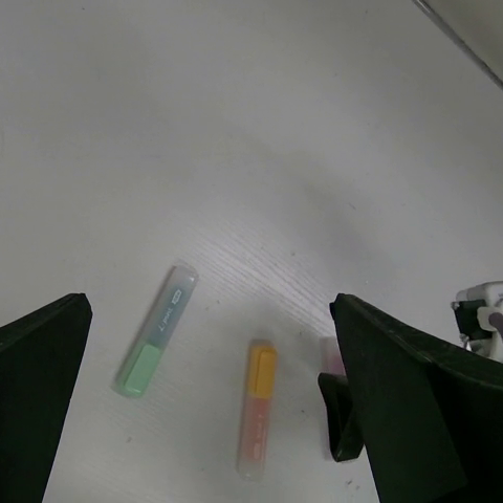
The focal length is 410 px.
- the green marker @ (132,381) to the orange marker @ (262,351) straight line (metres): 0.118
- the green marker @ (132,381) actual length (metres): 0.119
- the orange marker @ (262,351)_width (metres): 0.023
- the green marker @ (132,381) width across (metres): 0.024
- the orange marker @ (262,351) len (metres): 0.123
